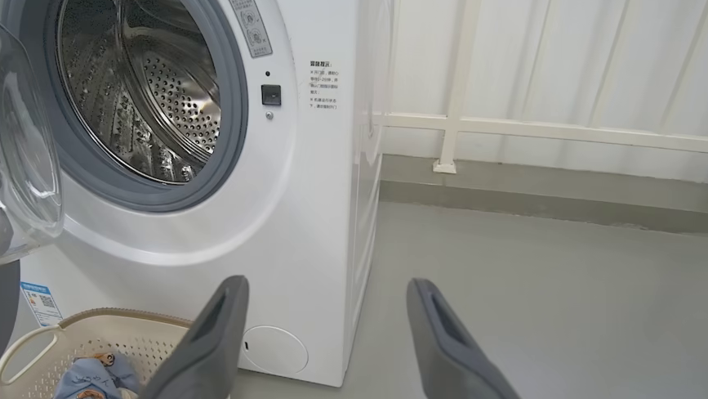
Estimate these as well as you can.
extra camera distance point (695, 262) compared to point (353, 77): 631 millimeters.
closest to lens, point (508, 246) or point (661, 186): Point (508, 246).
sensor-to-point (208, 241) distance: 536 millimeters.
